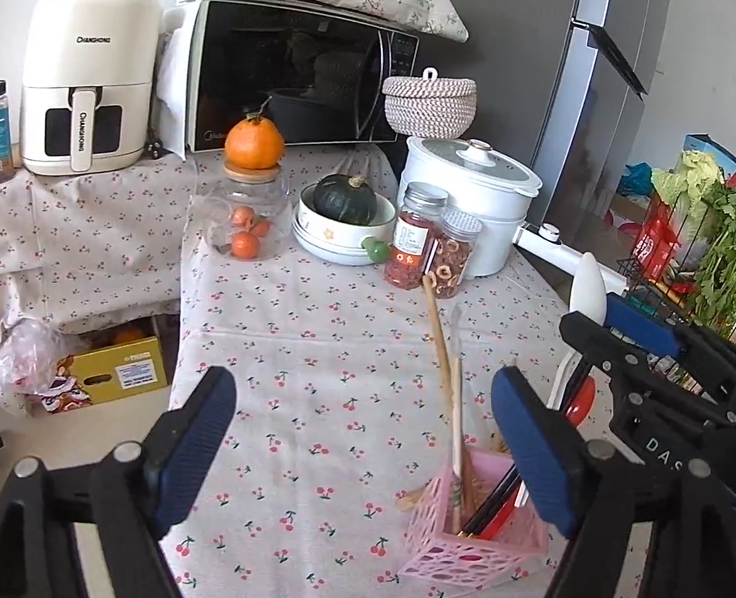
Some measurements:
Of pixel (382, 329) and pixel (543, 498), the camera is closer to pixel (543, 498).
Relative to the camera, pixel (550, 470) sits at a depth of 76 mm.
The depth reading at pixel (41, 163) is 397 mm.
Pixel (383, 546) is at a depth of 263 mm.
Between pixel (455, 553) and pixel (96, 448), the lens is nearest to pixel (455, 553).
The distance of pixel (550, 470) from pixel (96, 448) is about 720 mm.
